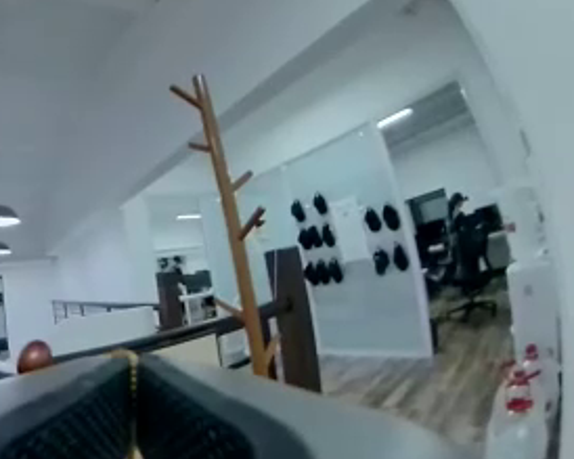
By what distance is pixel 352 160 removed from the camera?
3.645 meters

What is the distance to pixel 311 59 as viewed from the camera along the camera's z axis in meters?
1.606

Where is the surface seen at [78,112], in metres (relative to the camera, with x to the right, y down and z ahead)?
(-2.463, -1.477, 3.138)

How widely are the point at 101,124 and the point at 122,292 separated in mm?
2171

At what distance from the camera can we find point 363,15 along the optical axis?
1359 mm

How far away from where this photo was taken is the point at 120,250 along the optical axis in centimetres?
366.5

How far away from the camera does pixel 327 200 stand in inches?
152.36

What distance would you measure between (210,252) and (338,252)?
5.753 feet

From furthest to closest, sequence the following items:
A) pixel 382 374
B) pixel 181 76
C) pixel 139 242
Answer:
pixel 139 242 > pixel 382 374 > pixel 181 76

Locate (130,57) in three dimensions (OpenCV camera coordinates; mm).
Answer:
(-1355, -1658, 2488)

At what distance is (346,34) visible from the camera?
4.833 feet

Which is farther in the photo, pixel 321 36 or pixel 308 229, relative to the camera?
pixel 308 229

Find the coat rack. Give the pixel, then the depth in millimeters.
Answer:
(235,239), 694 millimeters

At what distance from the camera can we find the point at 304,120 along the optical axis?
3.885 m

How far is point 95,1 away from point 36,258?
5.516m

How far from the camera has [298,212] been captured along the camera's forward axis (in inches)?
161.45

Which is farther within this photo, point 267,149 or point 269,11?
point 267,149

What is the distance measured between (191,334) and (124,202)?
110.01 inches
